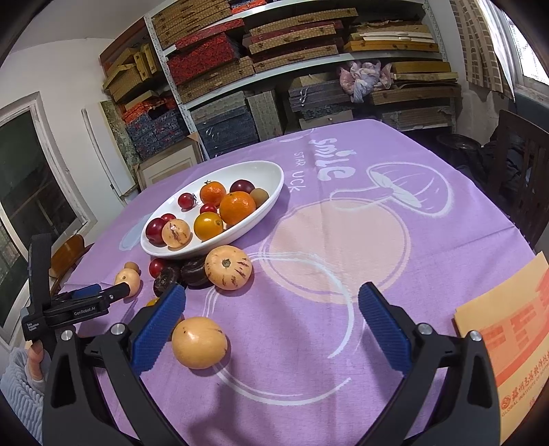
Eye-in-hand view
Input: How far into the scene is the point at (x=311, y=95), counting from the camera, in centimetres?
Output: Maybe 112.3 cm.
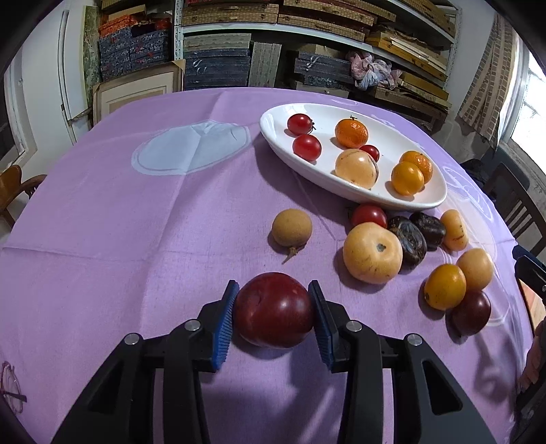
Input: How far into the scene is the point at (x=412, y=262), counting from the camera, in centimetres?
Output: Maybe 14.3 cm.
